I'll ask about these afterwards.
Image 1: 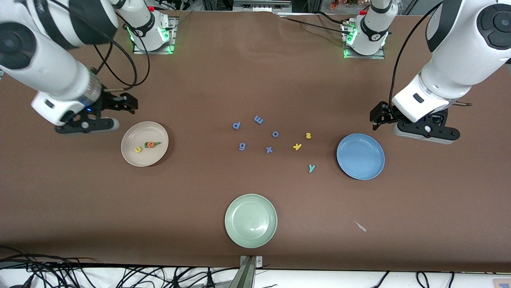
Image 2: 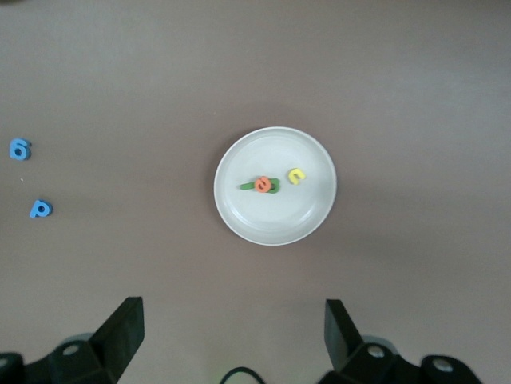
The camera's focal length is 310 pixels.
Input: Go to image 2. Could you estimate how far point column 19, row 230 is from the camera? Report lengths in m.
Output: 0.529 meters
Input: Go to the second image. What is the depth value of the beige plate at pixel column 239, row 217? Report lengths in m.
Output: 0.529 meters
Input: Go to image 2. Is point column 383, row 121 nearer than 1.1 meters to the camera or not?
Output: yep
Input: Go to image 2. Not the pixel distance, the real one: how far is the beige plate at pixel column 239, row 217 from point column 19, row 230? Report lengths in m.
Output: 0.382 meters
